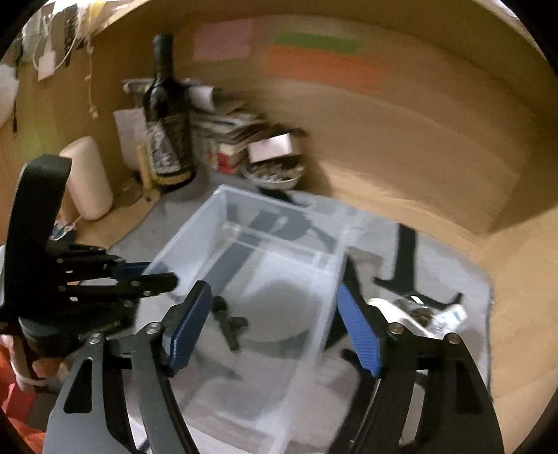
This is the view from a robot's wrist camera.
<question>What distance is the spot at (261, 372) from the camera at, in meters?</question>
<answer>roughly 0.179 meters</answer>
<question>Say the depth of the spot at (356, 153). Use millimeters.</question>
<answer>roughly 347 millimeters</answer>
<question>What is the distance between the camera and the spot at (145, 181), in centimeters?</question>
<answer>roughly 37.5 centimeters</answer>
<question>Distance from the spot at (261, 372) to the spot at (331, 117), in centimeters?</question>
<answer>roughly 38.4 centimeters</answer>
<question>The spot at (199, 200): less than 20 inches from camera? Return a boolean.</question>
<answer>true</answer>
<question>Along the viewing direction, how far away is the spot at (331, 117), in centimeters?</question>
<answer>roughly 32.6 centimeters</answer>
